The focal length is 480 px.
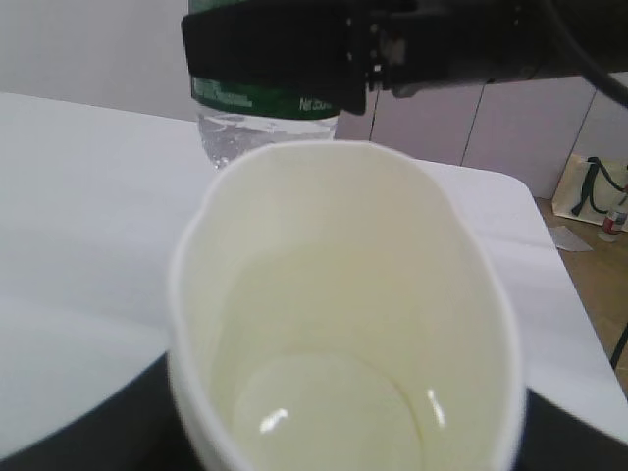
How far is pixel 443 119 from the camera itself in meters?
1.884

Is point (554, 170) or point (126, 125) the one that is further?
point (554, 170)

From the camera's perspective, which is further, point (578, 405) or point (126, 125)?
point (126, 125)

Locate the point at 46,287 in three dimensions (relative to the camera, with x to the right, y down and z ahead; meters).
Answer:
(-0.151, 0.039, 0.275)

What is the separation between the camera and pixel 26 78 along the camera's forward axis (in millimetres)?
627

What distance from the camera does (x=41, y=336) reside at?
24.5 centimetres

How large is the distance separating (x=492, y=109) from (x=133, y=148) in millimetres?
1693

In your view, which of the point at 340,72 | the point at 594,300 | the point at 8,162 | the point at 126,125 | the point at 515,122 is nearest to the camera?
the point at 340,72

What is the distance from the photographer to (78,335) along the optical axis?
0.248 metres

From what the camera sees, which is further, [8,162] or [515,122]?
[515,122]

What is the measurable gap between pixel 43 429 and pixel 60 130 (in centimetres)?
32.6

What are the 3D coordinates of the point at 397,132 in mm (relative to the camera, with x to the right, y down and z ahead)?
(334, -345, 1924)

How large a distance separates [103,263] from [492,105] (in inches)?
71.29

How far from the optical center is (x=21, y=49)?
0.607m

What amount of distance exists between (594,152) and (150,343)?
211.0 cm

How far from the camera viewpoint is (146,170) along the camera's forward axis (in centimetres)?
40.7

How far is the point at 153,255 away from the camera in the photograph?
0.310 meters

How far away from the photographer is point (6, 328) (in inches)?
9.72

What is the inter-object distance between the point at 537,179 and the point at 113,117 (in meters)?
1.889

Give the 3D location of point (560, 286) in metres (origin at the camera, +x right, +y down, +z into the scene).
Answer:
(0.168, 0.045, 0.332)

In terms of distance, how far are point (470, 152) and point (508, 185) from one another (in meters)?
1.578

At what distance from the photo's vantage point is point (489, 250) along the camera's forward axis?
0.358 m

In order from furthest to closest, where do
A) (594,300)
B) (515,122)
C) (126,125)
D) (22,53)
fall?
1. (515,122)
2. (594,300)
3. (22,53)
4. (126,125)
